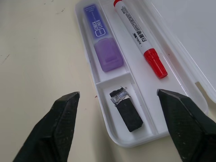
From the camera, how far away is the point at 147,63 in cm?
15.0

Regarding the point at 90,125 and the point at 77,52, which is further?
the point at 77,52

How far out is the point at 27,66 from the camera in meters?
0.186

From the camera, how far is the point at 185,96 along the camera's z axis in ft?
0.257

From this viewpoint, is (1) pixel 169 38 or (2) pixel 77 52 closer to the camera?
(1) pixel 169 38

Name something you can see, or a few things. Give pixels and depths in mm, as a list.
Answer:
- small black block (126,109): 126 mm

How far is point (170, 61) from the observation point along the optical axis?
0.144m

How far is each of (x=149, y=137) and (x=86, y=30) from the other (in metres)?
0.148

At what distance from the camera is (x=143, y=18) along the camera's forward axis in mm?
172

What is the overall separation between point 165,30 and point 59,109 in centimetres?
14.2

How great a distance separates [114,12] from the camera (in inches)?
7.46

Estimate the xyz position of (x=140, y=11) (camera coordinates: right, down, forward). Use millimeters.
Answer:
(46, -92, 177)

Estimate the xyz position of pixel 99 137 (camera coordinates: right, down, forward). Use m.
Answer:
(-0.006, 0.057, 0.132)

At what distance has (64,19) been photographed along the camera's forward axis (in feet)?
0.695

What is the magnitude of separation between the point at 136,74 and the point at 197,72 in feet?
0.192

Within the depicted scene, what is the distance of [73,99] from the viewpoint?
0.289 feet

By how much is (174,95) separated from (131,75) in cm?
6.4
